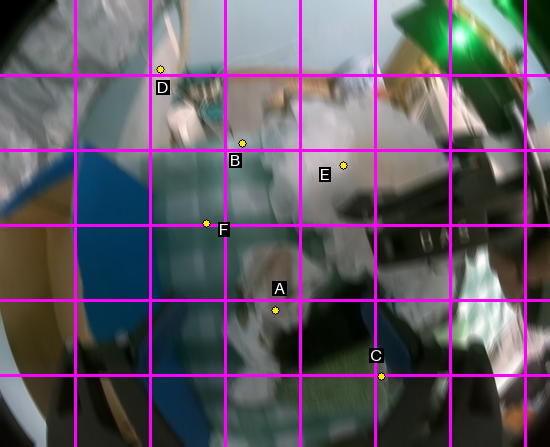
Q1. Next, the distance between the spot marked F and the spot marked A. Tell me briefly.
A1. Somewhere around 10.3 centimetres.

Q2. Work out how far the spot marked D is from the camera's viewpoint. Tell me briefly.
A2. Approximately 62.2 centimetres.

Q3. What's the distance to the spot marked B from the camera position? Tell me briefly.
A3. 20.7 centimetres.

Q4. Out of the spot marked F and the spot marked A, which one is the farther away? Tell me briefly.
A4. It's the spot marked F.

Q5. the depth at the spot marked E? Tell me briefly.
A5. About 12.0 centimetres.

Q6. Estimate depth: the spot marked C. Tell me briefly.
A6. It's about 13.8 centimetres away.

